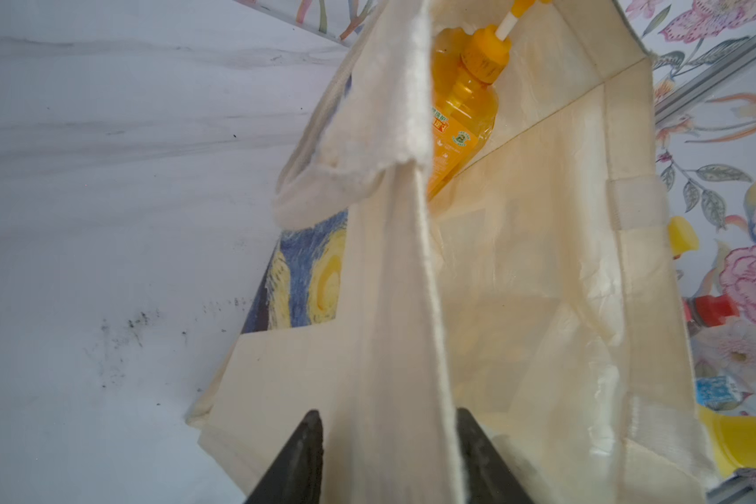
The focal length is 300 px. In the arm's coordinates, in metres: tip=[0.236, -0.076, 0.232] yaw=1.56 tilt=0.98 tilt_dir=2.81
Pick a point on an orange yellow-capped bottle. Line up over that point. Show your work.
Orange yellow-capped bottle: pixel (468, 58)
Spot straight below the gripper: (285, 415)
Offset right in the image ≈ 0.068 m
Offset up in the image ≈ 0.228 m
Image right, in the arm's axes = (cos(yaw), sin(yaw)) = (cos(1.56), sin(1.56)) = (0.011, 1.000)
Image up, in the arm's axes = (-sin(yaw), cos(yaw)) = (-1.000, 0.011)
Move = offset right × image right + offset up × image up = 0.068 × (0.011, 1.000) + 0.228 × (-1.000, 0.011) = (-0.227, 0.071) m
Goal = tip + move = (0.236, -0.076) + (-0.227, 0.071) = (0.009, -0.005) m
Distance to move = √((-0.227)² + 0.071²) = 0.238 m
Lined up before the move (within 0.02 m)? 0.238 ≥ 0.02, so no
